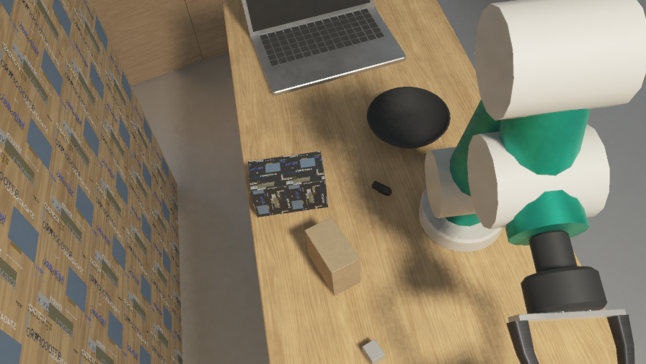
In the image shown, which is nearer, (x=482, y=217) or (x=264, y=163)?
(x=482, y=217)

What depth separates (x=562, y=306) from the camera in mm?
529

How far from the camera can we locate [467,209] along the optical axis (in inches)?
32.27

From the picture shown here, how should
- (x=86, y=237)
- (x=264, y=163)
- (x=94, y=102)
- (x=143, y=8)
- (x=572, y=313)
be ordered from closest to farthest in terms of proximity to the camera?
(x=572, y=313)
(x=264, y=163)
(x=86, y=237)
(x=94, y=102)
(x=143, y=8)

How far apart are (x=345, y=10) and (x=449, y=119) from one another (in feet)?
1.403

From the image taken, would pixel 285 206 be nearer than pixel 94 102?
Yes

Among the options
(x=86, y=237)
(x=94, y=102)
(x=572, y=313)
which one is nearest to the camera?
(x=572, y=313)

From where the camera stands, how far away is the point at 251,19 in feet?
4.043

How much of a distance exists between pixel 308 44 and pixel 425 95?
1.008 feet

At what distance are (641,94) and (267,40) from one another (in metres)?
1.654

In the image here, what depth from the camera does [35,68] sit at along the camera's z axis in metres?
0.988

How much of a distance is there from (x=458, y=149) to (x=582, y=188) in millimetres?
202

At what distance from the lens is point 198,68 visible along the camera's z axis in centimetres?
241.7

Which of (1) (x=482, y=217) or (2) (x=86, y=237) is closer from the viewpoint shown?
(1) (x=482, y=217)

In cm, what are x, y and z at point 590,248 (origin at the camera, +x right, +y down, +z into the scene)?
(86.6, 21.3, 175.7)

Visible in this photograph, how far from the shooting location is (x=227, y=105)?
2264mm

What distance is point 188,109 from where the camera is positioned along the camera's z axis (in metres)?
2.267

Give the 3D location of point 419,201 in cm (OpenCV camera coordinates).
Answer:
(17.1, 3.4, 96.3)

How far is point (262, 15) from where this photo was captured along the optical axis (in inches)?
48.62

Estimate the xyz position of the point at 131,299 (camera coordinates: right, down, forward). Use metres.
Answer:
(-0.447, 0.274, 1.270)

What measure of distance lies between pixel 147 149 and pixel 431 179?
1100 millimetres

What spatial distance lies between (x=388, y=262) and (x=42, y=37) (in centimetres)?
78.2

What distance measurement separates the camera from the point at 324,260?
0.816 meters
